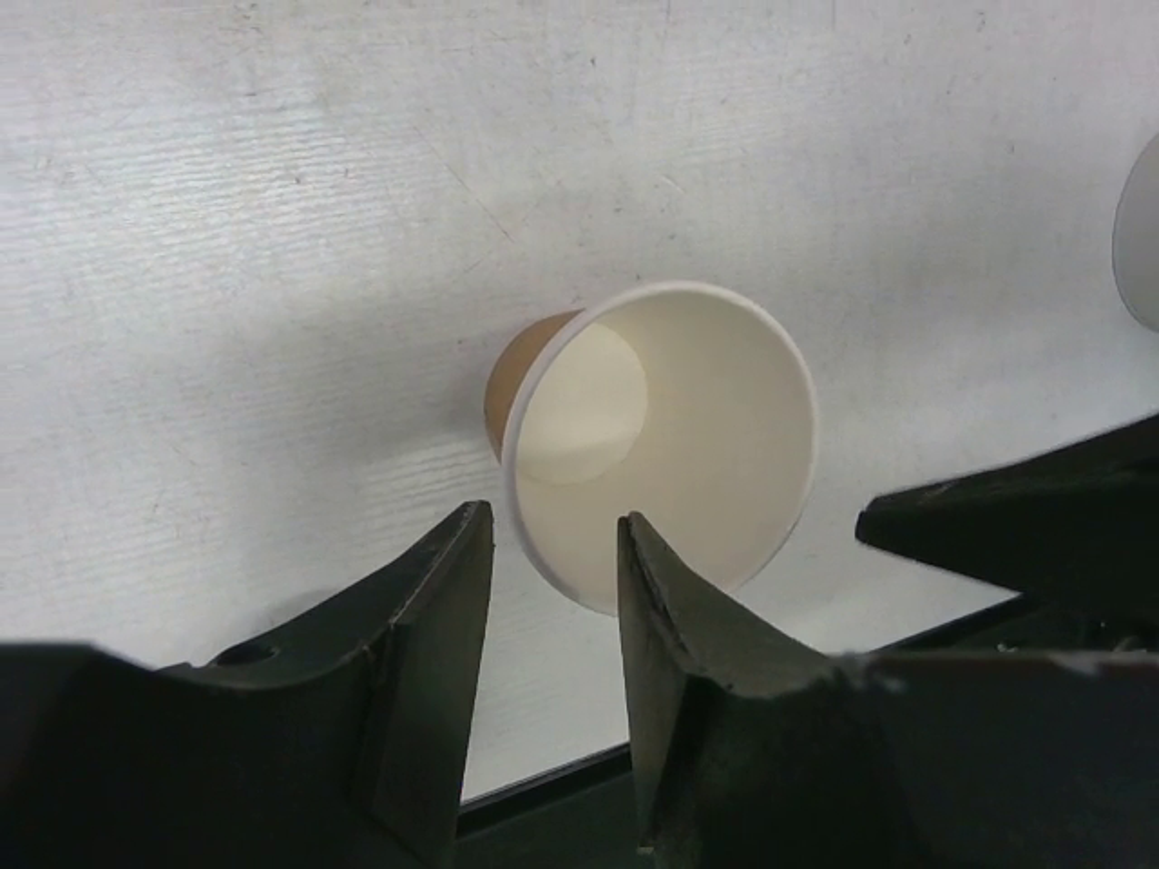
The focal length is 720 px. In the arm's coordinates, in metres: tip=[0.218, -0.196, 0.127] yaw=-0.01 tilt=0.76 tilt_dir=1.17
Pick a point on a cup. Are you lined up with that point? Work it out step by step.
Cup: at (661, 402)
Going straight down, the gripper lands at: (523, 497)
Gap right in the picture ≈ 0.075 m
Gap up in the picture ≈ 0.010 m
Picture right, in the arm's axes = (cos(yaw), sin(yaw)) = (cos(-0.01), sin(-0.01)) = (1.000, -0.010)
Picture up, in the arm's axes = (-sin(yaw), cos(yaw)) = (0.010, 1.000)
Move = gap right · picture right + gap up · picture up = 0.075 · (1.000, -0.010) + 0.010 · (0.010, 1.000) = (0.075, 0.009) m
Target = tip + move = (0.218, -0.196) + (0.075, 0.009) = (0.293, -0.187) m
Length of the move = √(0.075² + 0.009²) = 0.076 m
Lined up (within 0.02 m)? 0.076 ≥ 0.02, so no
